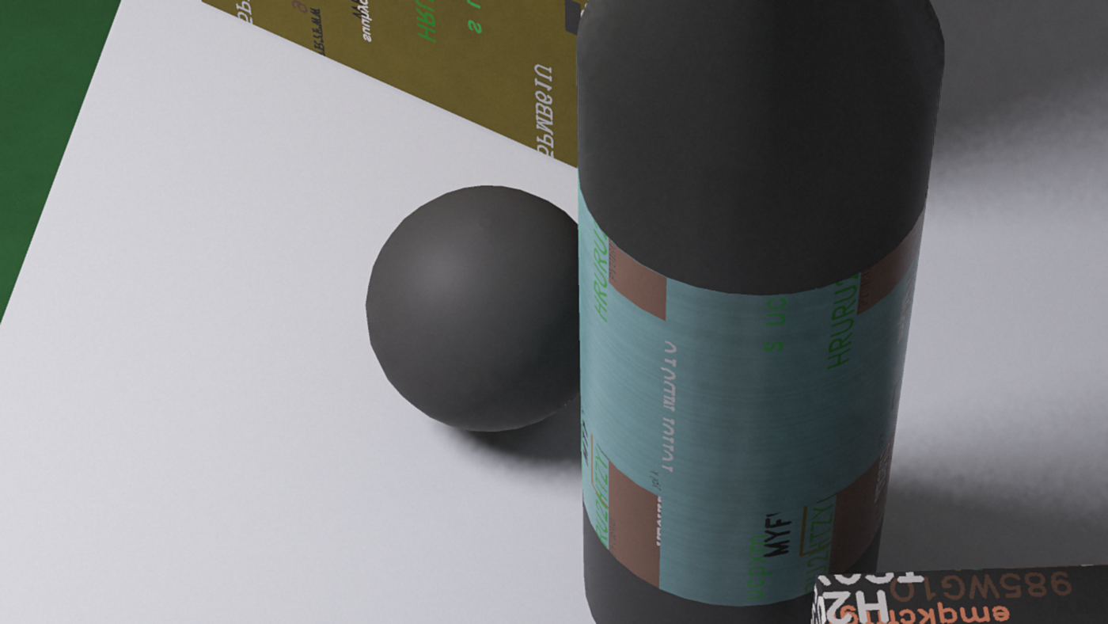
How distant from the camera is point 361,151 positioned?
753mm

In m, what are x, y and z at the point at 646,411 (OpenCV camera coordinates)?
(0.021, 0.022, 0.546)

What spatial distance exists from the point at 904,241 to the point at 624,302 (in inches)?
2.41

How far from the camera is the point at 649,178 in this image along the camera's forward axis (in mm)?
493

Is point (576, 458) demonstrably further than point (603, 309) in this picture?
Yes

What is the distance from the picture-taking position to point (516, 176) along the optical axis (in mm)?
745

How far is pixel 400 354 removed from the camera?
64.2 cm

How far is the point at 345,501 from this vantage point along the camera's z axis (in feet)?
2.171

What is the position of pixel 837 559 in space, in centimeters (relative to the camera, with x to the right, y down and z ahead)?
(6.8, 5.9, 58.7)

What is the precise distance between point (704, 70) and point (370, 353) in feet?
0.804

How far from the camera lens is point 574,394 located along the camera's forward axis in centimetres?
65.7

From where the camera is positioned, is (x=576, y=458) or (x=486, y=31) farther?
(x=486, y=31)

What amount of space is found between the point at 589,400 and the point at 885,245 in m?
0.093

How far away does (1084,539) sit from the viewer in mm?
649

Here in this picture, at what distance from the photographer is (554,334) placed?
63.6 cm

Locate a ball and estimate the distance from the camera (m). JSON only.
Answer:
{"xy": [480, 308], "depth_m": 0.630}

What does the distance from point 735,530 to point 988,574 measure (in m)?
0.059

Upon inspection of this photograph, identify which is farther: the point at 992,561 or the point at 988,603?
the point at 992,561
